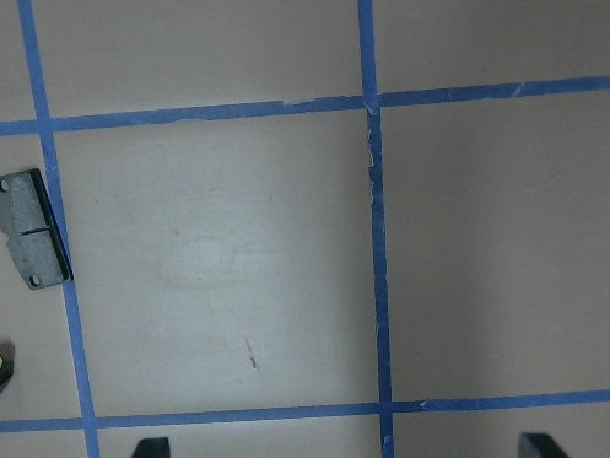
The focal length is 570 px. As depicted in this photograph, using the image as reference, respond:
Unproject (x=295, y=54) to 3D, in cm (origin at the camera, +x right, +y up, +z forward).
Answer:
(-0.7, 12.4, 40.8)

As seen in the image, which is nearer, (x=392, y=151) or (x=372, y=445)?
(x=392, y=151)

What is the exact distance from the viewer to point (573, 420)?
453 mm

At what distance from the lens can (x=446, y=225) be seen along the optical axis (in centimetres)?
42.7

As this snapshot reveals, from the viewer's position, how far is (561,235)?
16.81 inches

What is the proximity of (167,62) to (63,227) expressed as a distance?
148mm

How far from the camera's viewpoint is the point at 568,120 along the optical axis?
41.2cm

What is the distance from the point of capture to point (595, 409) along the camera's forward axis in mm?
451

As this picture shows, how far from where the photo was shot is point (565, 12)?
1.313 ft

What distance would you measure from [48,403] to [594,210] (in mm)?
452

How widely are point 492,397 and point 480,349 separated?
42 mm

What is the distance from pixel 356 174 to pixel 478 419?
8.63 inches

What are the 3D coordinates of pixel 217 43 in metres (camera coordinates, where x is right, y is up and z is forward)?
(-0.062, 0.132, 0.407)

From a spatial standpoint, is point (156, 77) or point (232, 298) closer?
point (156, 77)

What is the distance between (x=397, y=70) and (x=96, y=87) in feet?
0.712

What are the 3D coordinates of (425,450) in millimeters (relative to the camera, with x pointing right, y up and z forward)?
(98, -179, 459)

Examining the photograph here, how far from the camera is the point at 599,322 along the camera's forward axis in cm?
43.9

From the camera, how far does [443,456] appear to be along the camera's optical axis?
46.0 cm

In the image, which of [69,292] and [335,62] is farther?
[69,292]

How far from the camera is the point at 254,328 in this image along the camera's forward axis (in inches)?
17.47

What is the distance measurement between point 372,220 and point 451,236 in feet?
0.197
